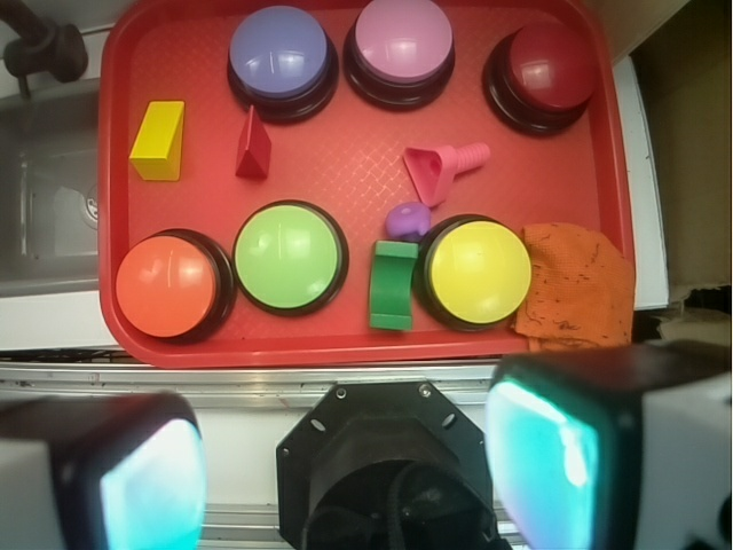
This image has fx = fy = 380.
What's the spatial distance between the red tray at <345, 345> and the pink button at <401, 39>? 8.9 inches
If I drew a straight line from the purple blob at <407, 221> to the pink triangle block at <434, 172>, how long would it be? 1.6 inches
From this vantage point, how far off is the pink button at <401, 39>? 10.4 inches
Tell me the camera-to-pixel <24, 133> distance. 11.8 inches
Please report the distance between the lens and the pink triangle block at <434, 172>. 10.7 inches
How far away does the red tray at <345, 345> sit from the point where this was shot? 11.2 inches
